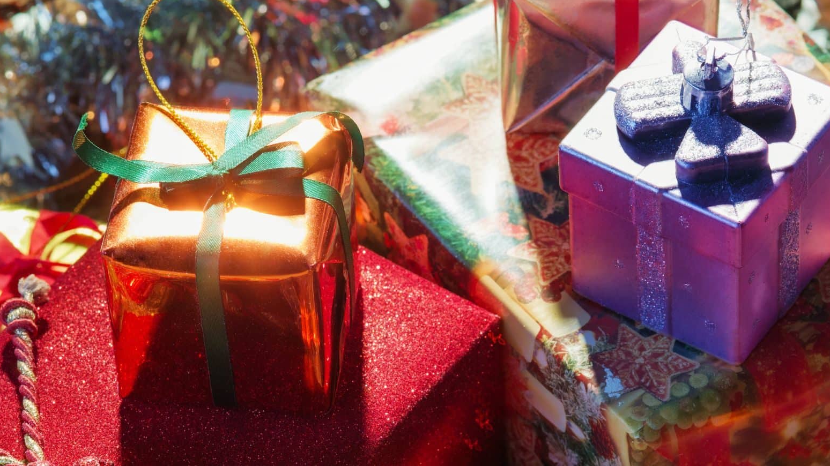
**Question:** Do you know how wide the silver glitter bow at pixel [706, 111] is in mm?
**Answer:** 37mm

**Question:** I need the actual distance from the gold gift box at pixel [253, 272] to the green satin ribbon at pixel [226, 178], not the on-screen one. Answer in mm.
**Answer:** 25mm

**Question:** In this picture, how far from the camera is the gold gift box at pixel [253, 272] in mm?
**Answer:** 358mm

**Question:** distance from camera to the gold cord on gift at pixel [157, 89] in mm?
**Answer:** 378mm

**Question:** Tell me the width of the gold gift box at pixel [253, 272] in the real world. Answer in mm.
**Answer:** 53mm

